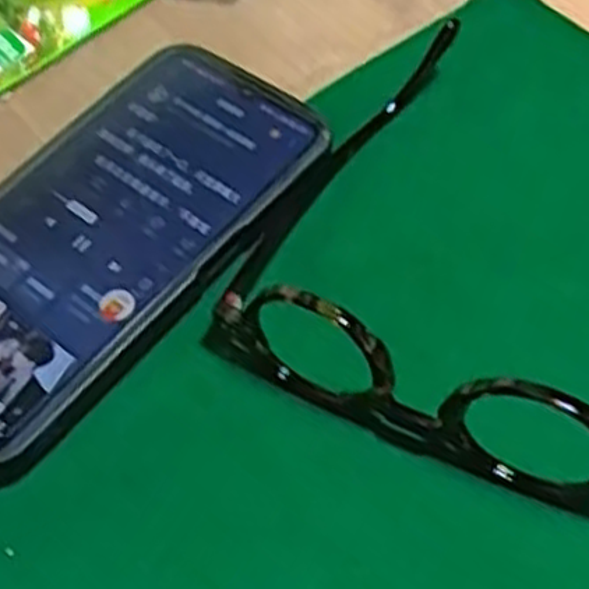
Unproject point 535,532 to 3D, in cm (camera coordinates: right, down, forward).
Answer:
(6.7, 6.6, 29.0)

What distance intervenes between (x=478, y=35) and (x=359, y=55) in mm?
46

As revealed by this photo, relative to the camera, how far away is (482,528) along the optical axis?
0.960ft

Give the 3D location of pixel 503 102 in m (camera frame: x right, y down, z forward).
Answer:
(0.076, -0.070, 0.379)

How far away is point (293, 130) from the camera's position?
0.36 m

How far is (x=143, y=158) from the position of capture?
0.36 metres

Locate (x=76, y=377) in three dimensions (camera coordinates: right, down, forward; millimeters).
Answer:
(-66, 25, 313)

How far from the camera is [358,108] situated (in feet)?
1.24

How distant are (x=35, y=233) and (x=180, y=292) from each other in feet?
0.18

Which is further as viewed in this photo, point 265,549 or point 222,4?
point 222,4

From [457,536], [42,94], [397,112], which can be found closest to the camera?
[457,536]

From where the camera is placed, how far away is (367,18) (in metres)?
0.42

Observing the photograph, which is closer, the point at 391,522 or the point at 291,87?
the point at 391,522

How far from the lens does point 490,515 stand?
29.4 centimetres

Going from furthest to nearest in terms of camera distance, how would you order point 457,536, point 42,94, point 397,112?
point 42,94 > point 397,112 > point 457,536

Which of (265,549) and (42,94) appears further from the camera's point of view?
(42,94)

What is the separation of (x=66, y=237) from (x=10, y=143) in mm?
82

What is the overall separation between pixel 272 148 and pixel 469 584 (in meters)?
0.16

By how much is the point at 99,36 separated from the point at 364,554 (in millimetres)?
248

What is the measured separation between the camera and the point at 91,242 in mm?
340

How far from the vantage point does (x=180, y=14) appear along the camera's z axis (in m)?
0.43

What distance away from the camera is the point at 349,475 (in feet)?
1.00

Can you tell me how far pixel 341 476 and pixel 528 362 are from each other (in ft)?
0.22
